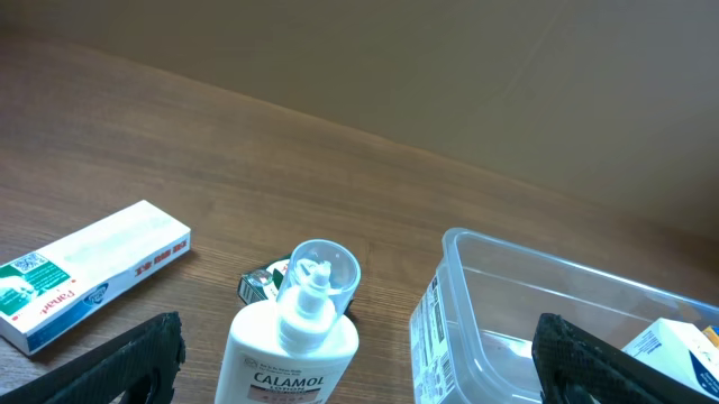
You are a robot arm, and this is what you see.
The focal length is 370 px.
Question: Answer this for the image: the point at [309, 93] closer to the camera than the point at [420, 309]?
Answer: Nope.

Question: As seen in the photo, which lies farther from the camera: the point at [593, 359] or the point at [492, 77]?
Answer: The point at [492, 77].

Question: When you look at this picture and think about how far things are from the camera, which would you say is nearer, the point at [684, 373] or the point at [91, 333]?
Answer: The point at [91, 333].

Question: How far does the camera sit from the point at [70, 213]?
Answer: 29.6 centimetres.

